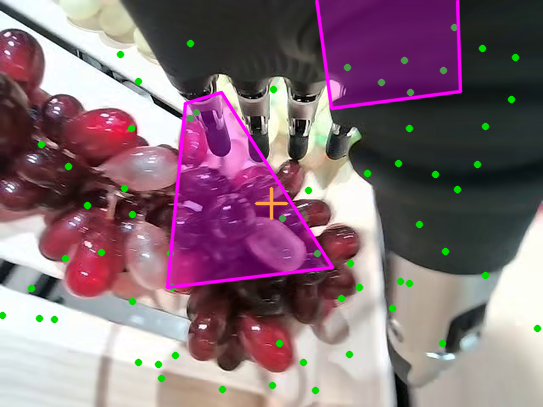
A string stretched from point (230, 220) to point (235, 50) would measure 7 cm.
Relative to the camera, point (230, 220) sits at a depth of 12 cm.
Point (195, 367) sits 14 cm from the camera.
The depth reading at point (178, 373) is 14 cm.
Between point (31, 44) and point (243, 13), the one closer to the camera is point (243, 13).
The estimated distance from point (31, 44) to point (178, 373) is 18 cm.
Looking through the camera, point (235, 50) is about 7 cm away.
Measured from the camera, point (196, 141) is 16 cm away.
